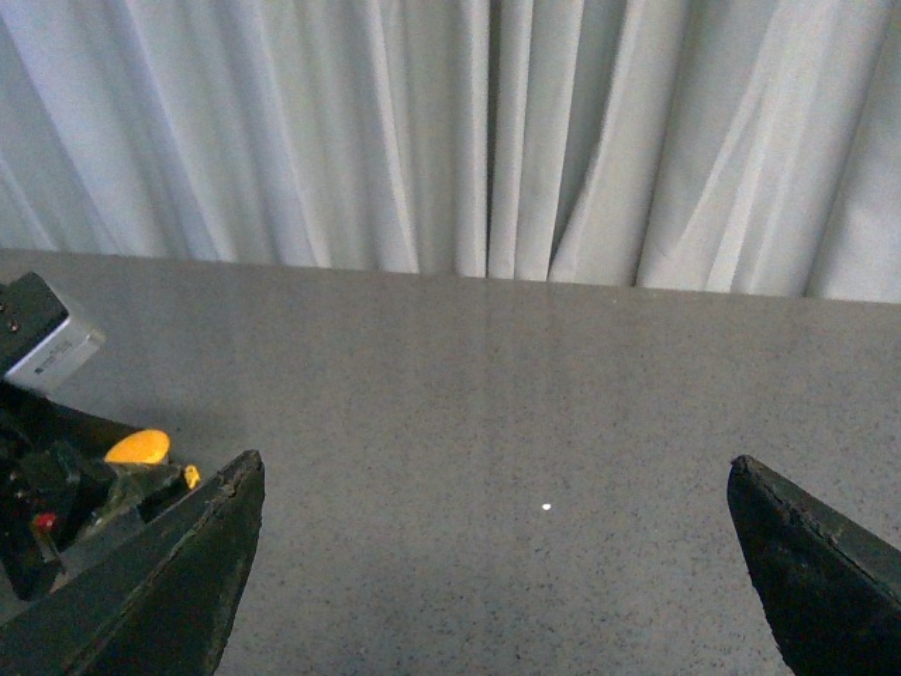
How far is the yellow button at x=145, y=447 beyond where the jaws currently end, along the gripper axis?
~17.7 centimeters
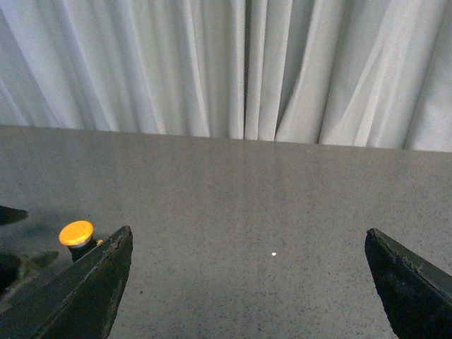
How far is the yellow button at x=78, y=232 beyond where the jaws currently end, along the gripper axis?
~16.8 centimeters
